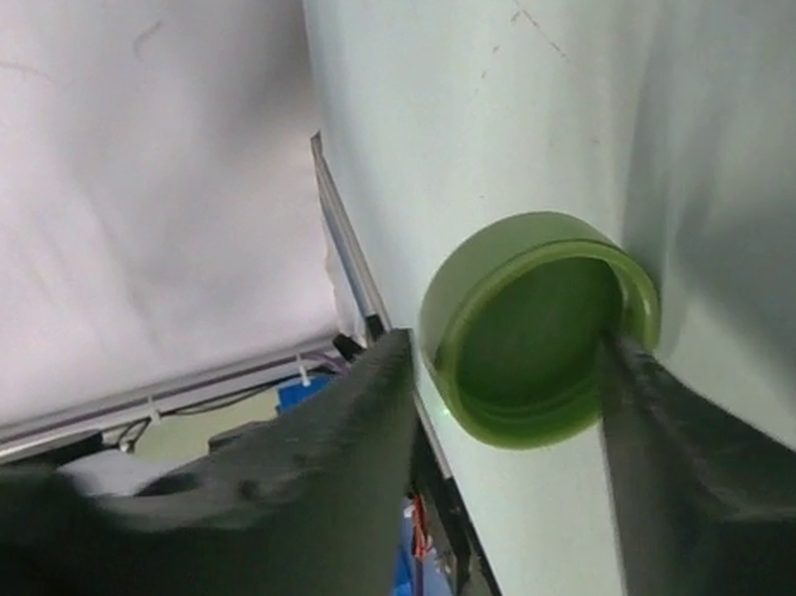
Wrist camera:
The estimated depth of the green cap located at 540,330 from the camera is 15.4 cm.
